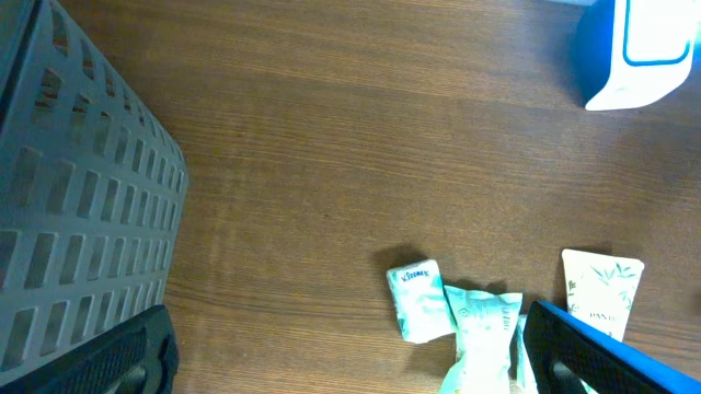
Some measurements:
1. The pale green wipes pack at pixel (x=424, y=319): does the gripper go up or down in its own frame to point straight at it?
Down
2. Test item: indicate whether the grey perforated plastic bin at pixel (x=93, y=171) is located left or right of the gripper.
Left
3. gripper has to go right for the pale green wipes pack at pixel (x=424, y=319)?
Yep
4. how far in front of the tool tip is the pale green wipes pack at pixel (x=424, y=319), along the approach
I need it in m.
Roughly 0.196 m
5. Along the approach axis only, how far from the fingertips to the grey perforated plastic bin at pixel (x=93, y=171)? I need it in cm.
Roughly 12.1 cm
